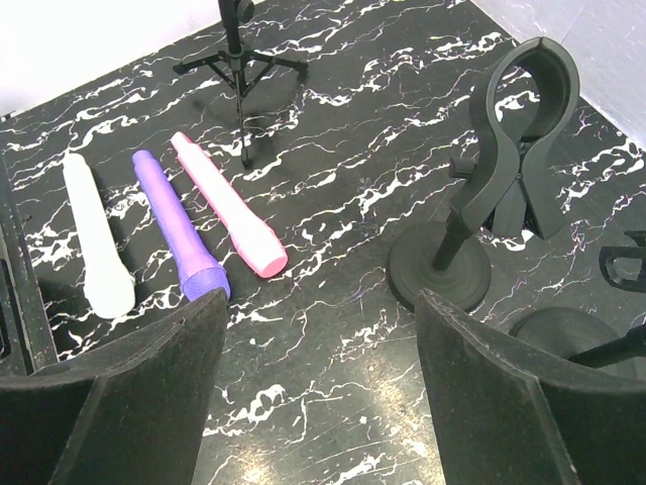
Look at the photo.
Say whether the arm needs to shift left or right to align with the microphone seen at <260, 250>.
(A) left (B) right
(A) left
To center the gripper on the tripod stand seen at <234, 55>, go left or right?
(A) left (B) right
(A) left
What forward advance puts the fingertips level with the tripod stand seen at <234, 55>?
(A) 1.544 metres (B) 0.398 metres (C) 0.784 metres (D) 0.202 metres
(B) 0.398 metres
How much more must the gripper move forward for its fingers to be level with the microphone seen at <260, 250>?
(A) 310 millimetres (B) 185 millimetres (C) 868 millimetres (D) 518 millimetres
(B) 185 millimetres
